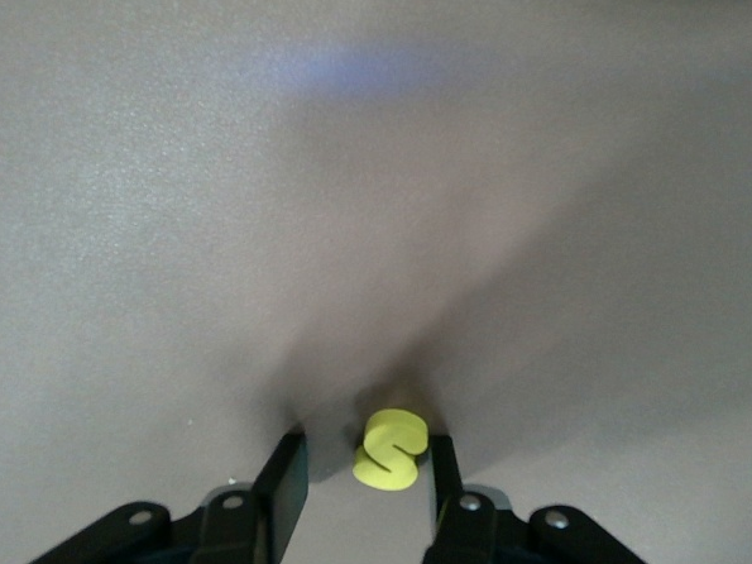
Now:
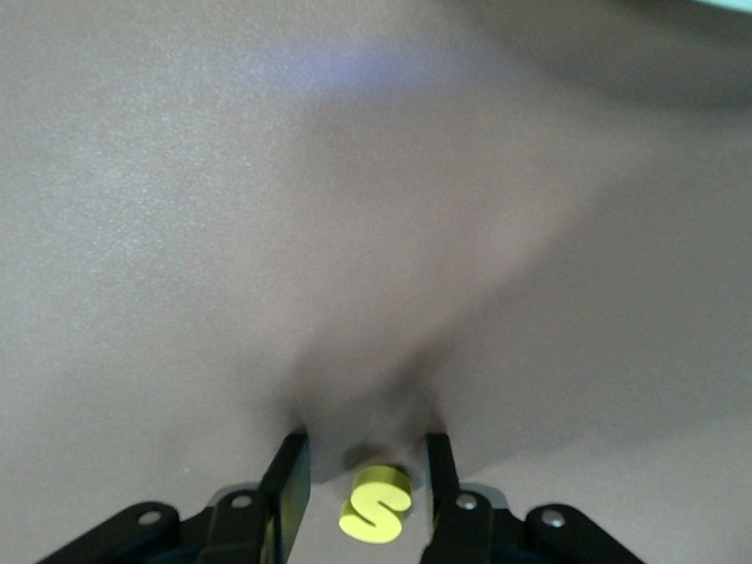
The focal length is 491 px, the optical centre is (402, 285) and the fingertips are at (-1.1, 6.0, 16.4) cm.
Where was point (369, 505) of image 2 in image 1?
[383, 448]
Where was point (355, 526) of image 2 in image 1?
[369, 473]
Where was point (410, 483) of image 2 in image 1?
[424, 430]
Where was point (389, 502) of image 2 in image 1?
[405, 445]
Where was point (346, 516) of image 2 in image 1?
[360, 462]
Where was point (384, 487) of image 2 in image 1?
[399, 428]
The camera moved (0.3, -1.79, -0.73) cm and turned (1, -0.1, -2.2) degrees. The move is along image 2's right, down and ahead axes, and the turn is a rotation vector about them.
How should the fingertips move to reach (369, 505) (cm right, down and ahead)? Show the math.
Same point in image 1: (383, 448)
Lens distortion: small
With the camera's turn undone = (383, 448) rotated by (-1, 0.1, 2.2) degrees = (377, 457)
Disparity in y = 457 - 505 = -48 px
Pixels from centre = 457 - 285 = 172 px
Depth = (focal length * move down - pixels from centre * move ahead) / disparity = (491 * (-1.79) - 172 * (-0.73)) / (-48) = (-878.89 - (-125.56)) / (-48) = -753.33 / (-48) = 15.7 cm
Right of the camera = (x - centre x) * depth / focal length = (369 - 402) * 15.7 / 491 = -1.1 cm
Down from the camera = (y - centre y) * depth / focal length = (505 - 285) * 15.7 / 491 = 7.0 cm
Offset = (right, down, depth) - fingertips = (-1.1, 7.0, 15.7) - (-1.1, 6.0, 16.4) = (0.0, 1.0, -0.7) cm
Is that point where the fingertips would close? maybe
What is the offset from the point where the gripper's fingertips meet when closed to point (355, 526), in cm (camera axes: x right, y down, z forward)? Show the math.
Same point in image 1: (369, 473)
Lens distortion: small
With the camera's turn undone = (369, 473) rotated by (-1, 0.1, 2.2) degrees = (362, 481)
Disparity in y = 481 - 526 = -45 px
Pixels from centre = 481 - 285 = 196 px
Depth = (focal length * move down - pixels from centre * move ahead) / disparity = (491 * (-1.79) - 196 * (-0.73)) / (-45) = (-878.89 - (-143.08)) / (-45) = -735.81 / (-45) = 16.4 cm
Right of the camera = (x - centre x) * depth / focal length = (355 - 402) * 16.4 / 491 = -1.6 cm
Down from the camera = (y - centre y) * depth / focal length = (526 - 285) * 16.4 / 491 = 8.0 cm
Offset = (right, down, depth) - fingertips = (-1.6, 8.0, 16.4) - (-1.1, 6.0, 16.4) = (-0.5, 2.0, 0.0) cm
Is that point where the fingertips would close? no
